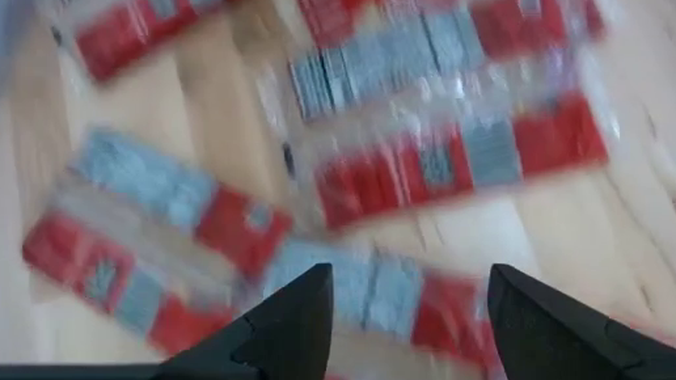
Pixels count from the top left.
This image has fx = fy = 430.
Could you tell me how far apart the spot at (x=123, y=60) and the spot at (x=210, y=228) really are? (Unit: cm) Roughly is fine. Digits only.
15
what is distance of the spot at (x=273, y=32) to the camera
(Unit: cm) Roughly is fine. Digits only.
29
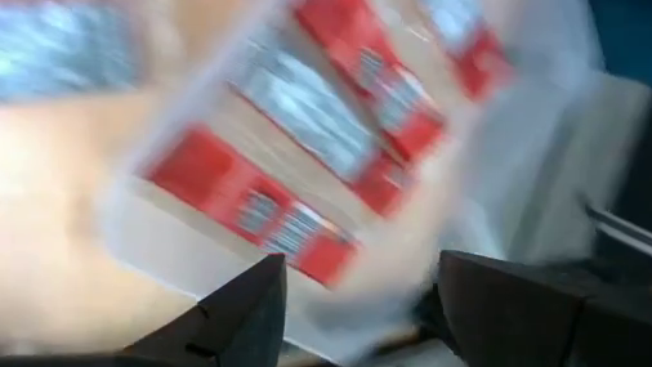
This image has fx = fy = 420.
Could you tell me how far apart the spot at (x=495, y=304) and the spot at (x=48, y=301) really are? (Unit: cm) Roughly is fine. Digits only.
23
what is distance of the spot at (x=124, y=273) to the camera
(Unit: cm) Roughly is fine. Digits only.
24
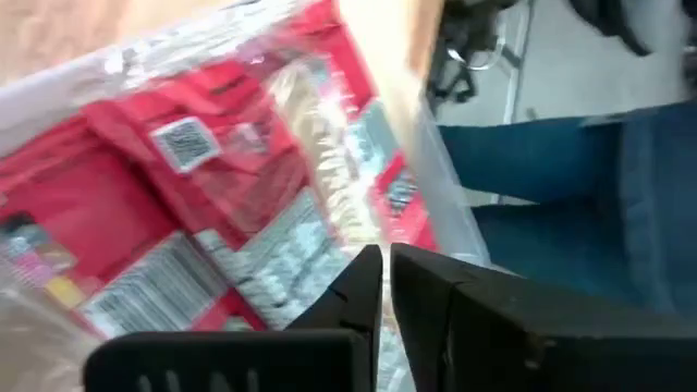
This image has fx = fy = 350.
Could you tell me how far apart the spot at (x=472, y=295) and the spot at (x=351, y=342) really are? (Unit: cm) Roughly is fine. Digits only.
3
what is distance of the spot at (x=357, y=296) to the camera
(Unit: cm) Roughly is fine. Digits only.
7
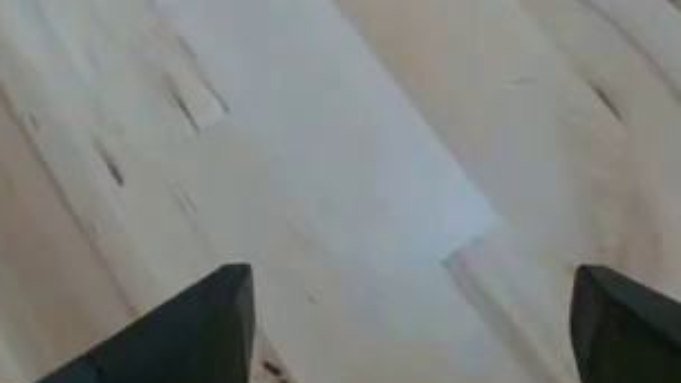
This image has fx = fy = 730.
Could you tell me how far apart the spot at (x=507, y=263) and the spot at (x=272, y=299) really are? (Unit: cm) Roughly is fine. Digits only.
6
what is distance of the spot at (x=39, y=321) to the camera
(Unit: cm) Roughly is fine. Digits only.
20
